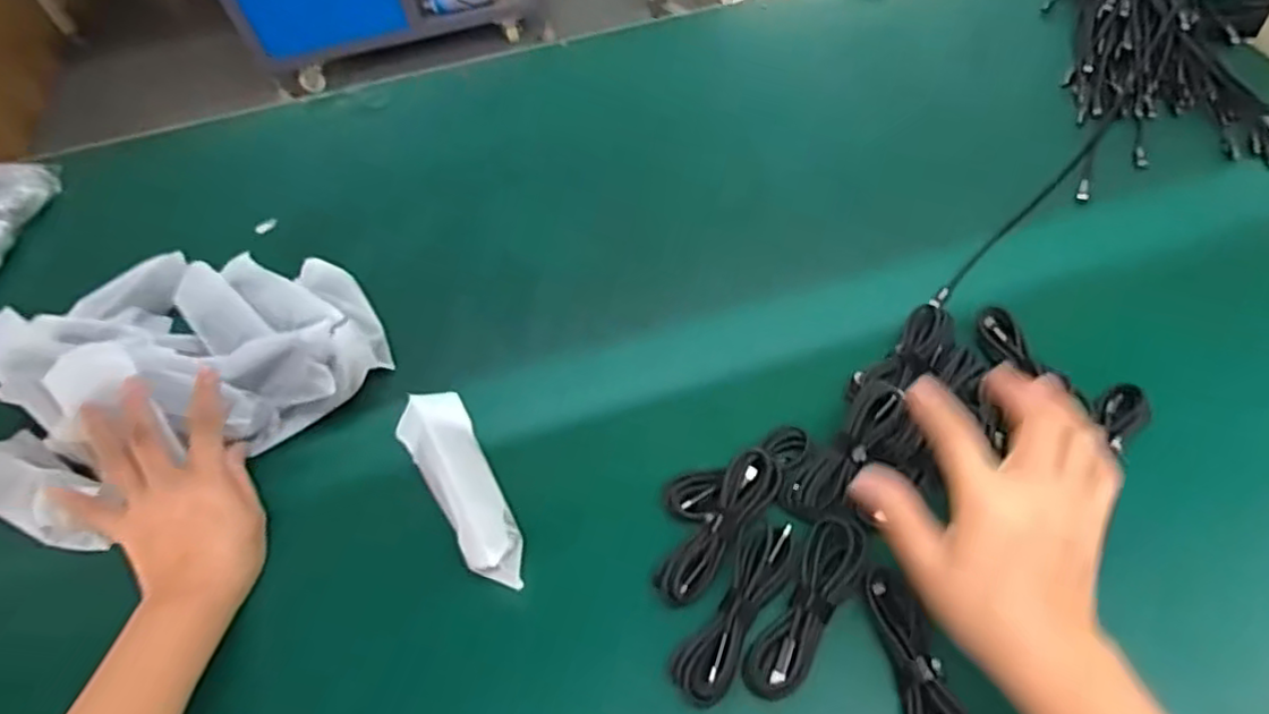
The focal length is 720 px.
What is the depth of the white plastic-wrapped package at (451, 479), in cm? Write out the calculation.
Edges: (416, 394), (521, 589)
True size ~ 15.4 cm
Size in pixels = sqrt((521 - 416)**2 + (589 - 394)**2) = 221 px
Depth = focal length * true size / size in pixels = 720 * 15.4 / 221 = 50.2 cm
